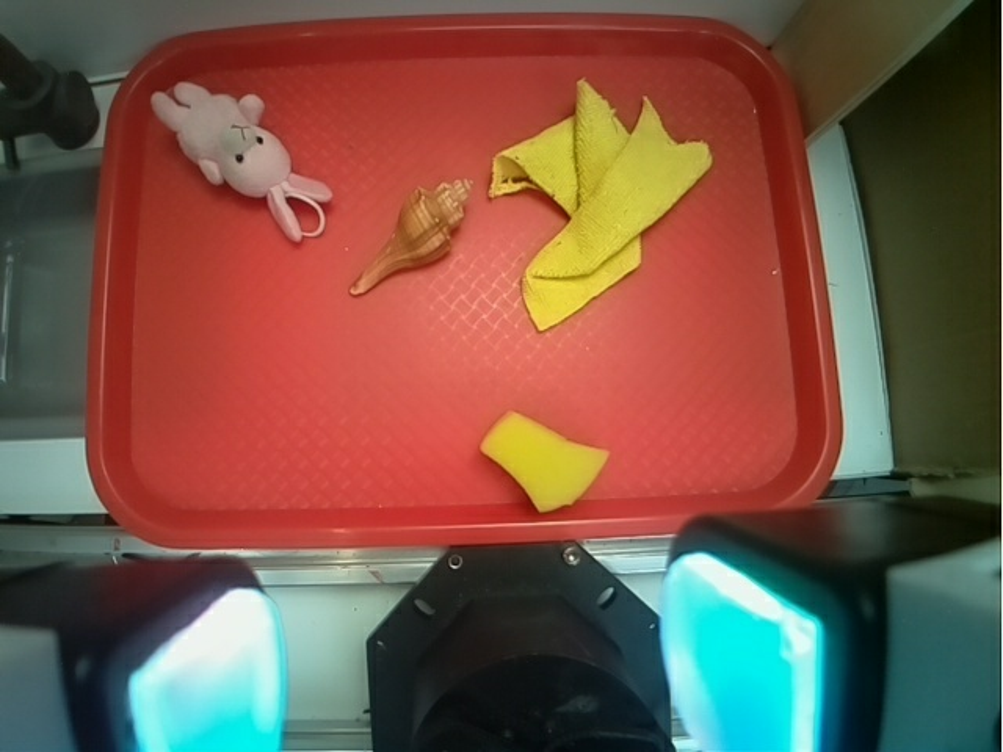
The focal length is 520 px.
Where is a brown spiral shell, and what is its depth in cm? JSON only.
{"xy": [414, 237], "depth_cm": 26.3}
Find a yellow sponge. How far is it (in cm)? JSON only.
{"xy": [541, 458], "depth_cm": 25.4}
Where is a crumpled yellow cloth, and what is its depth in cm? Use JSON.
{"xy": [604, 198], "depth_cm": 26.5}
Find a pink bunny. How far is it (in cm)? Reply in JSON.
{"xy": [234, 151], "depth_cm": 25.9}
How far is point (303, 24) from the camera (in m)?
0.291
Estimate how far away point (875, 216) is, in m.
0.289
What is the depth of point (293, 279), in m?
0.284
